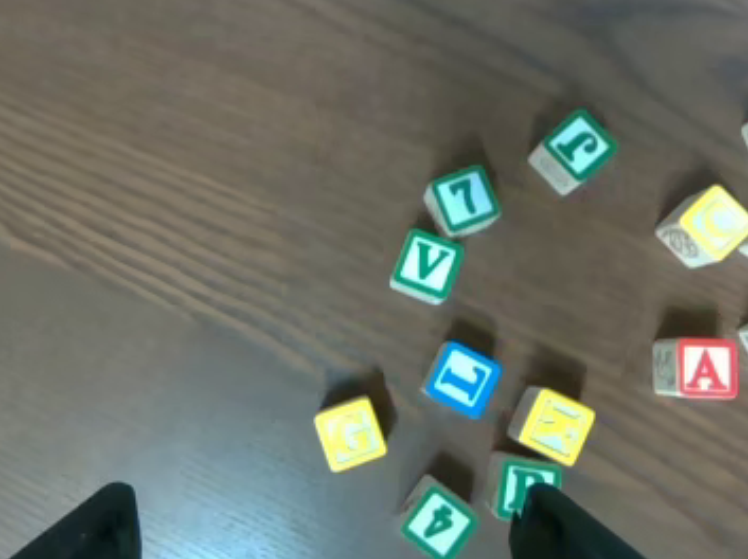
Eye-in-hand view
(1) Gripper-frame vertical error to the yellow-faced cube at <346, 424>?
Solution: down 14.9 cm
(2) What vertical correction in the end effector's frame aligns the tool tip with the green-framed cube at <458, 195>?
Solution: down 4.7 cm
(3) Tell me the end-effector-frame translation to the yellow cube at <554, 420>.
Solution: right 11.8 cm, down 14.4 cm and forward 20.9 cm
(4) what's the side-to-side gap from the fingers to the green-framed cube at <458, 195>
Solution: right 7.3 cm
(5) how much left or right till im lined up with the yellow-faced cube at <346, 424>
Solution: right 1.4 cm
